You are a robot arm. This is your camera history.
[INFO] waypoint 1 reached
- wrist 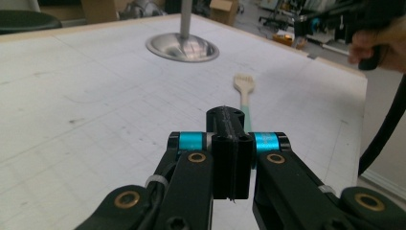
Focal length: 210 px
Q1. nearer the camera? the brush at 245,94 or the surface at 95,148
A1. the surface at 95,148

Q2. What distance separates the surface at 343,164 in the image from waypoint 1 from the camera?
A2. 0.224 m

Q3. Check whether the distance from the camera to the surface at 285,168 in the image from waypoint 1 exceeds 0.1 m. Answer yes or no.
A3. no

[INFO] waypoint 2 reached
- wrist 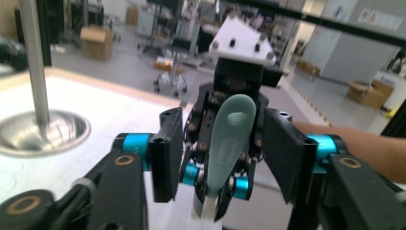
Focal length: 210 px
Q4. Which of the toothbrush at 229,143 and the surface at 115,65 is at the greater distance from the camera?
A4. the surface at 115,65

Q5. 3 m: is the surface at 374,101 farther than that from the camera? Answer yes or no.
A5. yes

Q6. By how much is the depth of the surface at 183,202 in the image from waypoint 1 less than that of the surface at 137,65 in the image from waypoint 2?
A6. 2.865 m

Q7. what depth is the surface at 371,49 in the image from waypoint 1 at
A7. 0.289 m

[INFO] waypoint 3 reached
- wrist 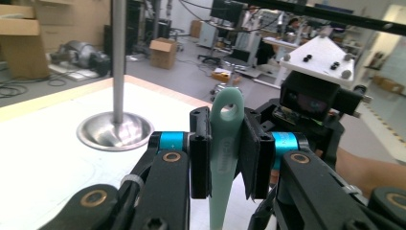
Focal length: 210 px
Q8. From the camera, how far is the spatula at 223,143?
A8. 0.105 m

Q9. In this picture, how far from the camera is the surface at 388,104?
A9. 3.552 m

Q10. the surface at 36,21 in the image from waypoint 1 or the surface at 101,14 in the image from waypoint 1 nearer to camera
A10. the surface at 36,21 in the image from waypoint 1

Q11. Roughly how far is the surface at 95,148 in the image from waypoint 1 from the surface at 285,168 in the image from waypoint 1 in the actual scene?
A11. 0.181 m

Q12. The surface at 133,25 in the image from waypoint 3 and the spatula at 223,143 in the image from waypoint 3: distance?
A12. 3.738 m

